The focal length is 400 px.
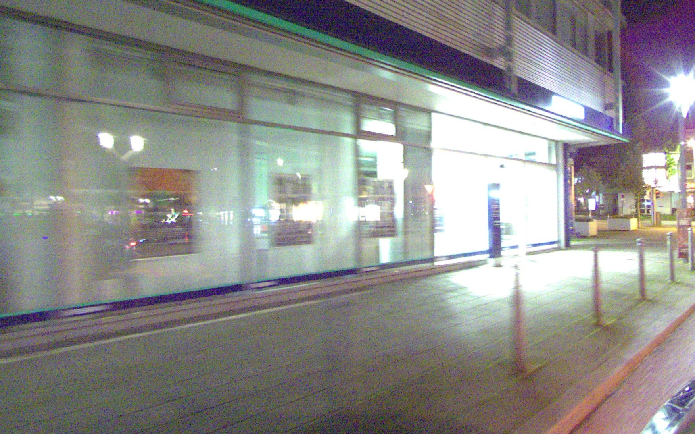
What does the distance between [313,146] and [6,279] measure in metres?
4.64

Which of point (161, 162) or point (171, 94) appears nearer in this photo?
point (171, 94)

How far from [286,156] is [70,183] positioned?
326 centimetres

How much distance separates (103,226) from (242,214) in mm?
1790

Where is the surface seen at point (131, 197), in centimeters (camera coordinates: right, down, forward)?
(-277, -25, 522)

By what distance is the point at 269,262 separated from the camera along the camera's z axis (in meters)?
6.82

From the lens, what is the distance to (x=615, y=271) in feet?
27.2

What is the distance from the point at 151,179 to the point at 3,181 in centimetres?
152

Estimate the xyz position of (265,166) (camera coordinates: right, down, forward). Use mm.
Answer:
(-1381, -824, 6762)

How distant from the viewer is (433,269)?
8.64 m

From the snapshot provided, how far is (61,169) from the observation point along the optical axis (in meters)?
4.40

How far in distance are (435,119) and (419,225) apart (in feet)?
7.36

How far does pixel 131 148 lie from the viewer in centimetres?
544

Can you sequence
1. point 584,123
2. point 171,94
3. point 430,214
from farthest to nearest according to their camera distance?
point 584,123 > point 430,214 > point 171,94

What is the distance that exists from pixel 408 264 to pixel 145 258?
477 centimetres

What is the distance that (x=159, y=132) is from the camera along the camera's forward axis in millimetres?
5641

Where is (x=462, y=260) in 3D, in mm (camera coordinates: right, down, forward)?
(2665, 960, 9270)

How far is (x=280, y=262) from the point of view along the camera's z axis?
6.97 meters

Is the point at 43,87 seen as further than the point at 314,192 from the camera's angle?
No

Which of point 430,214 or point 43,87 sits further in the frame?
point 430,214

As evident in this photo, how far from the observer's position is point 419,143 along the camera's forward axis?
8286 millimetres

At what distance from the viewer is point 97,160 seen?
5071mm

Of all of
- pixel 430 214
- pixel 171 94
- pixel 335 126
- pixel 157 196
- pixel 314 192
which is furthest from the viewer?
pixel 430 214
